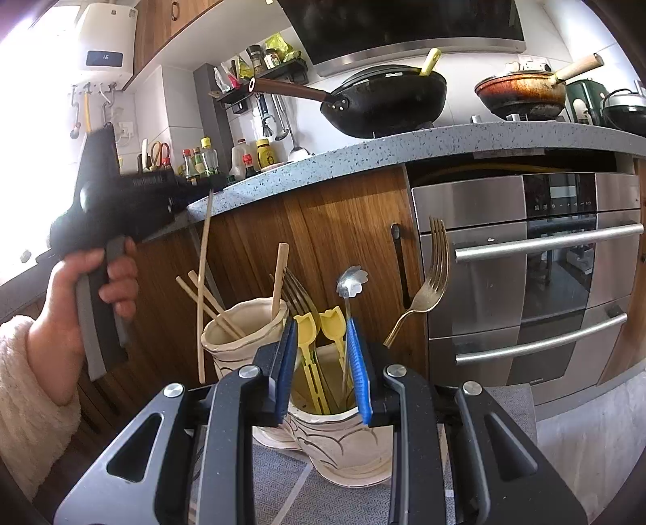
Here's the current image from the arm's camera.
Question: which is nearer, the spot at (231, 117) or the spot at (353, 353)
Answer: the spot at (353, 353)

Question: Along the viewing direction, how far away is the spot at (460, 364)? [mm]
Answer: 385 millimeters

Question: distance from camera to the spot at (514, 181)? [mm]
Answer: 292 millimeters

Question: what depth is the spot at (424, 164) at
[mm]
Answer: 362 millimeters

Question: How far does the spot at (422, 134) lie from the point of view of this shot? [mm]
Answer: 298 millimeters

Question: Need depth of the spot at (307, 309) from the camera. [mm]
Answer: 201 millimeters

